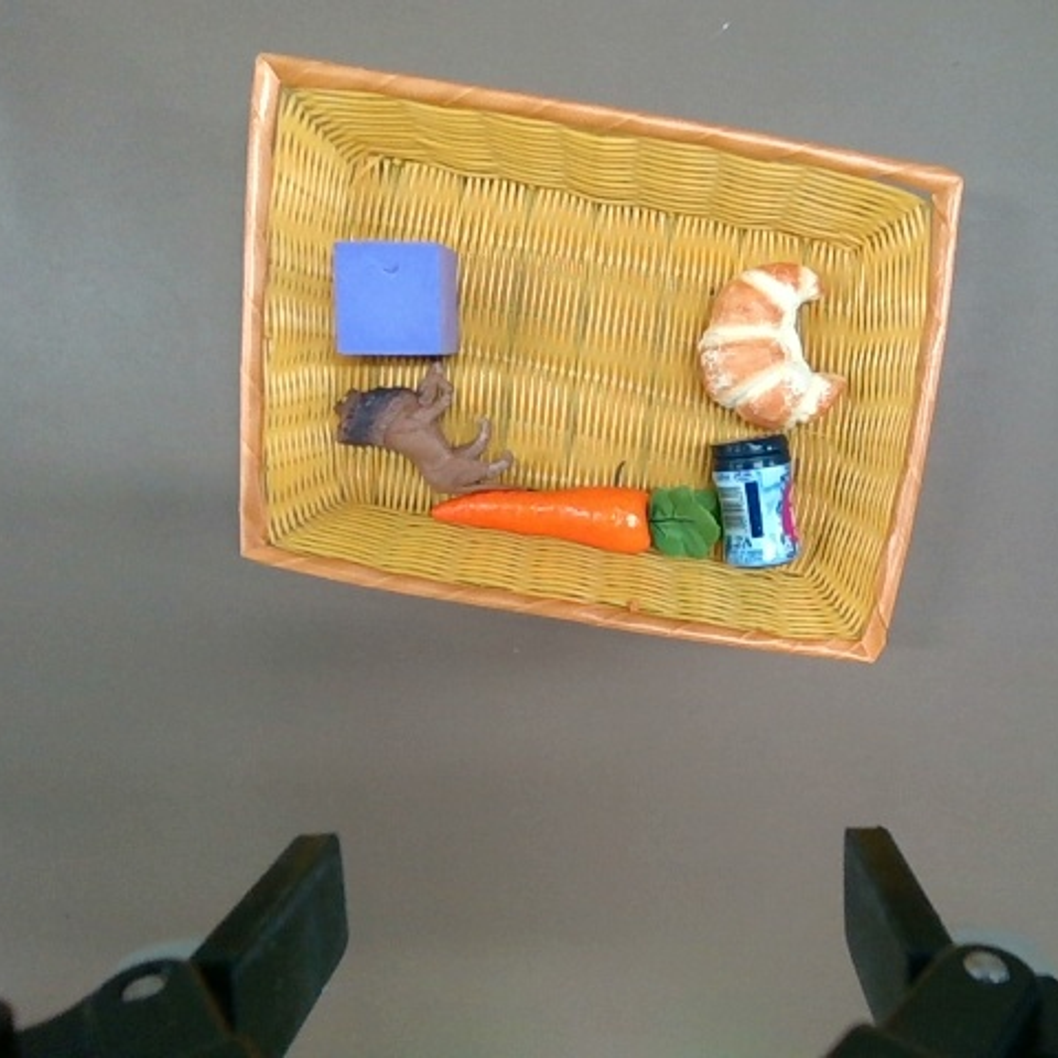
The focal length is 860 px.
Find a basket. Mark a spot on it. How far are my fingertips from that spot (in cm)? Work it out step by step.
Where the fingertips would meet: at (597, 843), depth ≈ 16.4 cm
Basket: at (596, 221), depth ≈ 52.5 cm
Forward = object depth - fingertip depth = 52.5 - 16.4 = 36.1 cm
Right of the fingertips ≈ -2.4 cm
Down from the fingertips ≈ -25.2 cm
Straight-line distance = √(forward² + right² + down²) = √(36.1² + (-2.4)² + (-25.2)²) = 44.1 cm
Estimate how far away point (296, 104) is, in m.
0.462
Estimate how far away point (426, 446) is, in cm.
52.4
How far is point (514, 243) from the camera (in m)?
0.527
